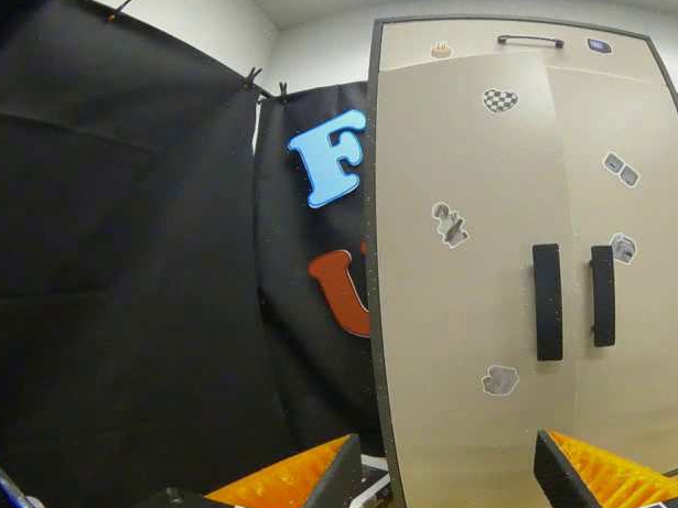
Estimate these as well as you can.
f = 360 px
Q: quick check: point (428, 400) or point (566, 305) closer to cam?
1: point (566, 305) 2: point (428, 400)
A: 1
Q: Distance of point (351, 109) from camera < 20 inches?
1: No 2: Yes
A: 1
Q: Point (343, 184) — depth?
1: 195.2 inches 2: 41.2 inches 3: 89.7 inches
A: 2
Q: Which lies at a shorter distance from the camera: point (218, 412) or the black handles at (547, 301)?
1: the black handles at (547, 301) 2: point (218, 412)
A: 1
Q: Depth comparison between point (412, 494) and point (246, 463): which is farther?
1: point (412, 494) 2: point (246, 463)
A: 2
